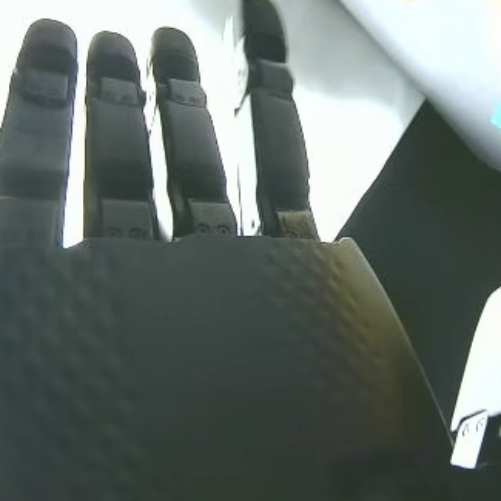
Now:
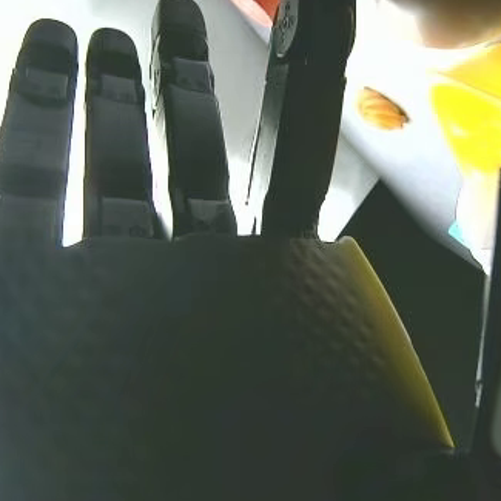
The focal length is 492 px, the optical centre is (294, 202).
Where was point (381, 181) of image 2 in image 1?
[427, 102]
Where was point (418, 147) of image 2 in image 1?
[447, 21]
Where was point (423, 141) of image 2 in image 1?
[449, 9]
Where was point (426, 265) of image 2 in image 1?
[480, 190]
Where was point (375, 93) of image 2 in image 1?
out of view
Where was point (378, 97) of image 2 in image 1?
out of view
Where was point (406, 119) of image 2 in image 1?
out of view
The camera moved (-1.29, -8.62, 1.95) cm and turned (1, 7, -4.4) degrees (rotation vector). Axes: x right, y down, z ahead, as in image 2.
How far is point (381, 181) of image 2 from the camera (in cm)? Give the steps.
In image 1: (427, 102)
Lens distortion: small
Corrected for the turn = (427, 102) rotated by (-1, -7, 4.4) degrees = (371, 121)
Shift in y = 121 - 181 = -60 px
Pixels from centre = 121 - 202 = -81 px
Depth = (focal length * move down - pixels from centre * move ahead) / shift = (492 * (-8.62) - (-81) * 1.95) / (-60) = (-4241.04 - (-157.95)) / (-60) = -4083.09 / (-60) = 68.1 cm
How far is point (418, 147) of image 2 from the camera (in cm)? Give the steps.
In image 1: (447, 21)
Lens distortion: small
Corrected for the turn = (447, 21) rotated by (-1, -7, 4.4) degrees = (395, 46)
Shift in y = 46 - 147 = -101 px
Pixels from centre = 46 - 202 = -156 px
Depth = (focal length * move down - pixels from centre * move ahead) / shift = (492 * (-8.62) - (-156) * 1.95) / (-101) = (-4241.04 - (-304.2)) / (-101) = -3936.84 / (-101) = 39.0 cm
